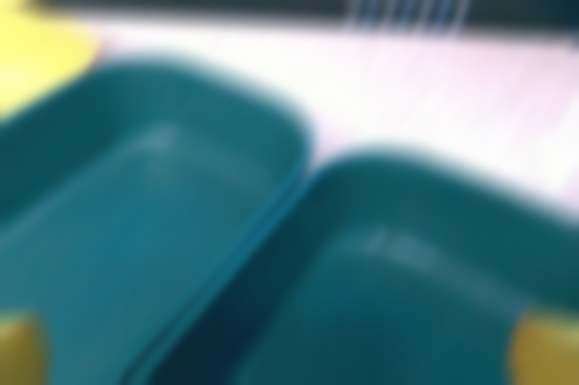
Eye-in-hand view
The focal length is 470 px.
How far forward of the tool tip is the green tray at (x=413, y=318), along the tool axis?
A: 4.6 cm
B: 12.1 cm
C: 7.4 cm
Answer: B
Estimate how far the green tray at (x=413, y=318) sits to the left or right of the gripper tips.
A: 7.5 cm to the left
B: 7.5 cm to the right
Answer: B
